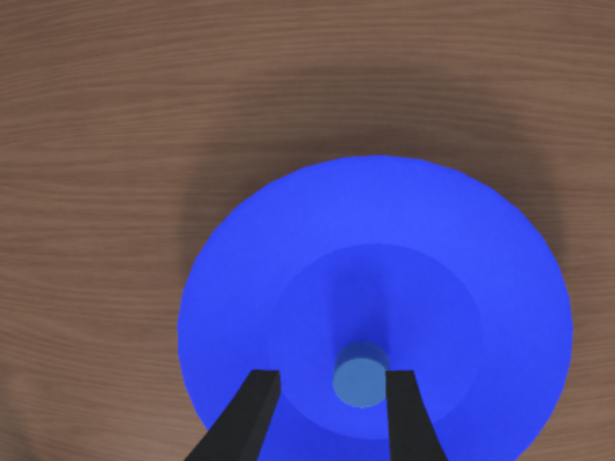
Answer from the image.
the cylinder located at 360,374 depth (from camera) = 22 centimeters.
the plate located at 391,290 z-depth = 23 centimeters.
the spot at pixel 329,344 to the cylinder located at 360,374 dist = 3 centimeters.
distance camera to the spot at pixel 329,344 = 24 centimeters.
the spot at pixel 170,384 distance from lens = 26 centimeters.
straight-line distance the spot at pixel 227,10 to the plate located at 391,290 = 16 centimeters.
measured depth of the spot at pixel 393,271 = 23 centimeters.
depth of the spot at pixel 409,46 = 21 centimeters.
